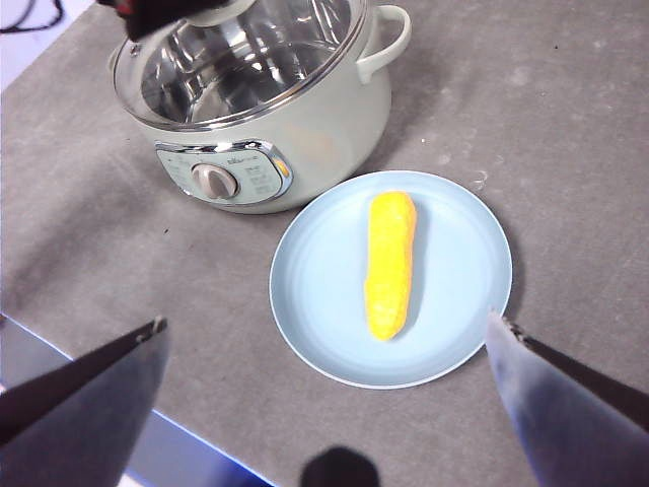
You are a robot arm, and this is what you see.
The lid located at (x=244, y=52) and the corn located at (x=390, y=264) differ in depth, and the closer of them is the corn.
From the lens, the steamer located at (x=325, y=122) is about 38.2 centimeters away.
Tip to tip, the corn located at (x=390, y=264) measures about 13.0 centimeters.
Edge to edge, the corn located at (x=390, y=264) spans 3.6 centimeters.
